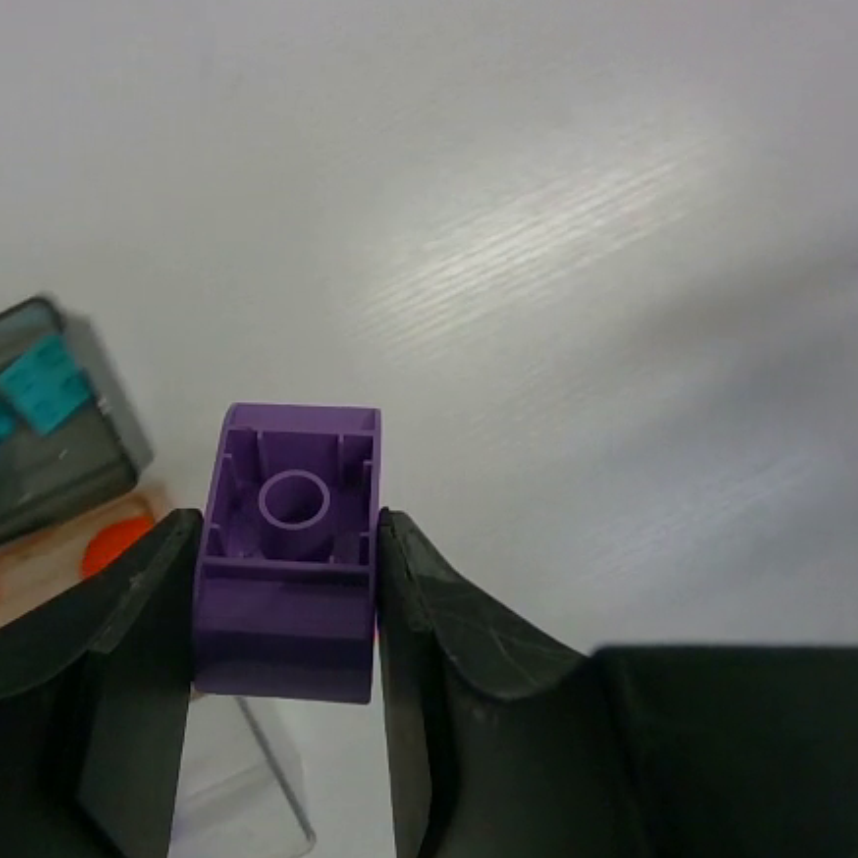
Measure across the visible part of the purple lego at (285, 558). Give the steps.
True span ~ 5.6 cm
Endpoints: (281, 695), (291, 405)
Apparent span = sqrt((291 - 281)**2 + (695 - 405)**2) = 290 px
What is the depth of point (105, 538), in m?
0.346
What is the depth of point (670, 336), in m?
0.355
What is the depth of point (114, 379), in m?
0.347
